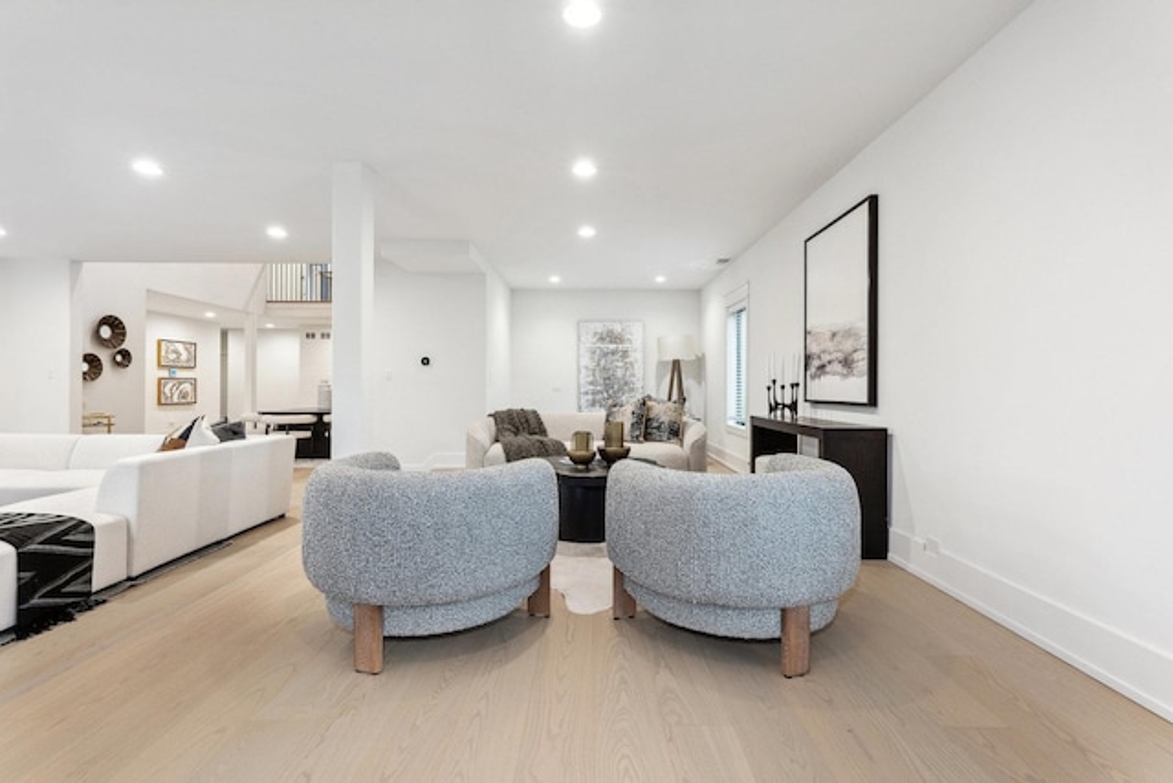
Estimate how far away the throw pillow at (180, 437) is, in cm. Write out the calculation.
Edges: (158, 450), (195, 427)
Actual span ≈ 29.3 cm
Span in pixels = √((195 − 158)² + (450 − 427)²) = 44 px
Focal length ≈ 550 px
Depth = focal length × actual span ÷ span in pixels = 550 × 29.3 ÷ 44 = 366.2 cm
